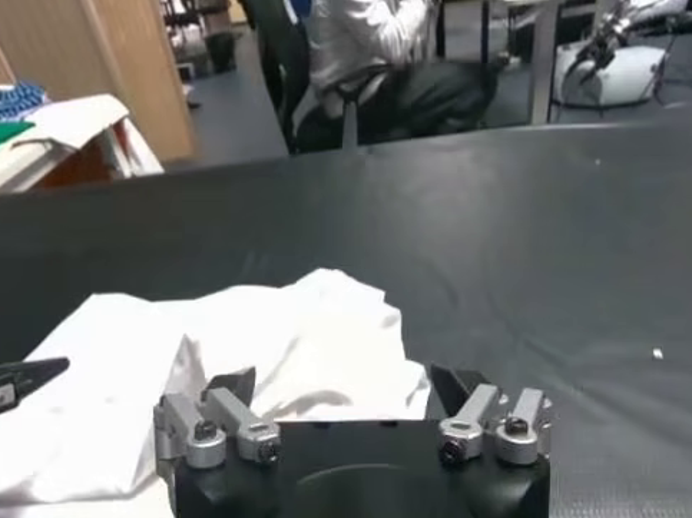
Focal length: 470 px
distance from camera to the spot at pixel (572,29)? 344.8 cm
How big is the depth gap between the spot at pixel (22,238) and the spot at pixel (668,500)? 35.6 cm
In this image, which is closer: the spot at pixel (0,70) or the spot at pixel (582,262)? the spot at pixel (582,262)
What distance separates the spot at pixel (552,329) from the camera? 34.8 cm
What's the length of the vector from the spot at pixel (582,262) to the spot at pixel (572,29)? 374.0 cm
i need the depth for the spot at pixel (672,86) 266.5 cm
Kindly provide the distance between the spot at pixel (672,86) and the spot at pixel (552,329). 300.5 cm
